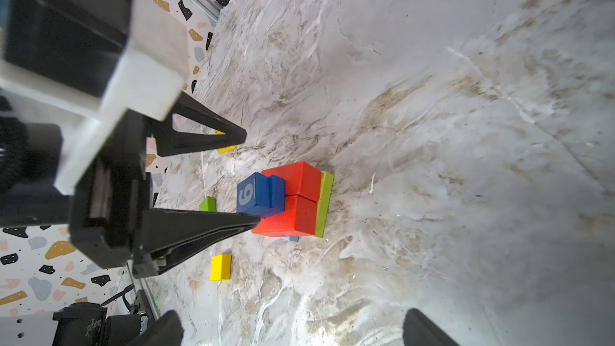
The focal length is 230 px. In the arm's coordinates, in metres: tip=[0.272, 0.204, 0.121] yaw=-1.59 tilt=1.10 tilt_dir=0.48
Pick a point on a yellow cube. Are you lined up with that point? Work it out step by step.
Yellow cube: at (220, 270)
Where the gripper would land if lowered vertically: (390, 313)
Offset right in the image ~ -0.214 m
Offset up in the image ~ 0.045 m
Image right, in the arm's axes = (cos(yaw), sin(yaw)) = (cos(-1.59), sin(-1.59)) = (-0.019, -1.000)
Image up, in the arm's axes = (-sin(yaw), cos(yaw)) = (1.000, -0.019)
Move = offset right * image right + offset up * image up = -0.214 * (-0.019, -1.000) + 0.045 * (1.000, -0.019) = (0.049, 0.213) m
Target = tip + move = (0.272, 0.204) + (0.049, 0.213) = (0.321, 0.417) m
Distance to move = sqrt(0.049**2 + 0.213**2) = 0.219 m
Lined up (within 0.02 m)? 0.219 >= 0.02, so no
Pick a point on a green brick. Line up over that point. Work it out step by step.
Green brick: at (328, 179)
Where the gripper would land if lowered vertically: (390, 313)
Offset right in the image ~ -0.036 m
Offset up in the image ~ 0.110 m
Image right, in the arm's axes = (cos(yaw), sin(yaw)) = (cos(-1.59), sin(-1.59)) = (-0.019, -1.000)
Image up, in the arm's axes = (-sin(yaw), cos(yaw)) = (1.000, -0.019)
Move = offset right * image right + offset up * image up = -0.036 * (-0.019, -1.000) + 0.110 * (1.000, -0.019) = (0.111, 0.034) m
Target = tip + move = (0.272, 0.204) + (0.111, 0.034) = (0.383, 0.238) m
Distance to move = sqrt(0.111**2 + 0.034**2) = 0.116 m
Already lined up (within 0.02 m)? 0.116 >= 0.02, so no
